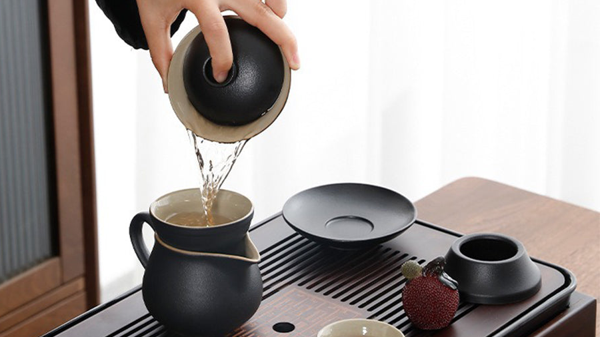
> I'd like the distance from the camera to the black ceramic saucer. [metres]
1.56 metres
> How far into the scene is the point at [592, 230], counting from the camera, in metres?
1.76 metres
> Can you tell me whether the point at [255, 7] or the point at [369, 214] is closer to the camera?
the point at [255, 7]
> In this picture, how far from the camera is the point at [316, 270], in metres?
1.48 metres
> What's the length of the vector from the point at [316, 270] to the black ceramic saucer located at [349, 214], in metres?
0.10 metres
> Q: distance between the point at [255, 7] and the point at [592, 230], in metres?
0.58 metres
